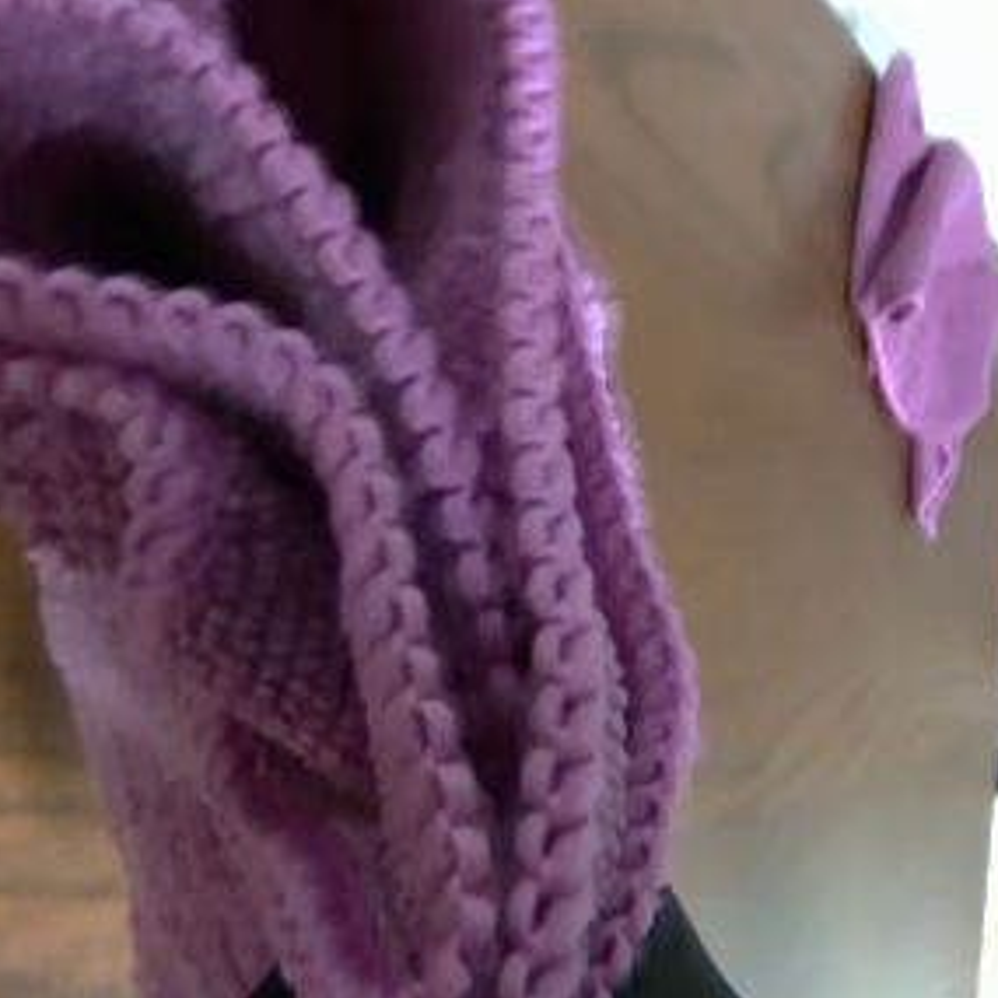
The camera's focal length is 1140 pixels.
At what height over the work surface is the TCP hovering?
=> 4.7 inches
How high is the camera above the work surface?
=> 6.9 inches
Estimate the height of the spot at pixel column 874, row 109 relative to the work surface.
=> 0.0 inches
